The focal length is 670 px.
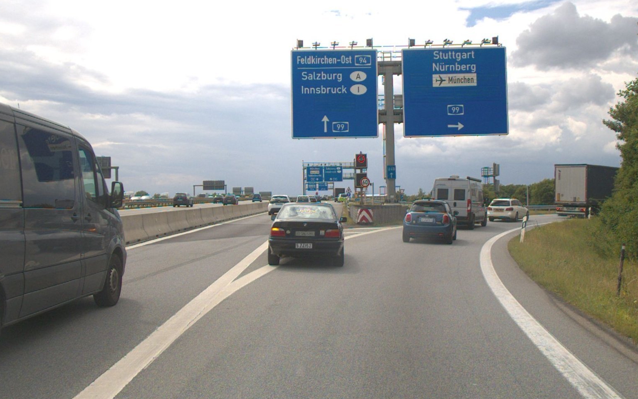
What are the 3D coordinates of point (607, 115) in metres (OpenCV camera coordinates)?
(10.66, -2.95, 24.70)

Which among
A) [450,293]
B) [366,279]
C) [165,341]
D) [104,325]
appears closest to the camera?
[165,341]

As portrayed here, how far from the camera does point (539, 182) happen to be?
251 ft

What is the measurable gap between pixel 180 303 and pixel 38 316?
3012mm

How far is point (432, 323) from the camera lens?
319 inches

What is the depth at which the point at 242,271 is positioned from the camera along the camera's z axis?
44.8 ft

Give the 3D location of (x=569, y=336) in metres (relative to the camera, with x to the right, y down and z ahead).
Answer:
(2.80, 1.45, 7.50)

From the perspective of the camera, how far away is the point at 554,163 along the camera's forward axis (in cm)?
5283

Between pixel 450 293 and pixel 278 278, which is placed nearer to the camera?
pixel 450 293

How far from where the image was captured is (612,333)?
25.6ft

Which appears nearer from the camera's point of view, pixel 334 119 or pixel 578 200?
pixel 334 119

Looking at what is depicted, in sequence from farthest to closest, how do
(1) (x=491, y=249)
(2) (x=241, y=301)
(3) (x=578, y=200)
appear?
(3) (x=578, y=200) > (1) (x=491, y=249) > (2) (x=241, y=301)

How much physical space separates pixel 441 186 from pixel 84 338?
1114 inches

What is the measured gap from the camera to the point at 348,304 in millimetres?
9610

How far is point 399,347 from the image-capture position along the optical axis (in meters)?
6.85

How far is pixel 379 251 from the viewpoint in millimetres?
19077

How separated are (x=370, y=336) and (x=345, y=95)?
125 feet

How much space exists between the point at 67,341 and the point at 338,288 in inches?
202

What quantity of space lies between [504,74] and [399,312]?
38657 millimetres

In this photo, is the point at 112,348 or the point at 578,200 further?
the point at 578,200

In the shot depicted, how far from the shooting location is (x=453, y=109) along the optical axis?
4468 centimetres

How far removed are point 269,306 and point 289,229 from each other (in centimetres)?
453

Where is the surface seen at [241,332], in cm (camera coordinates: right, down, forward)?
(-87, 142, 752)
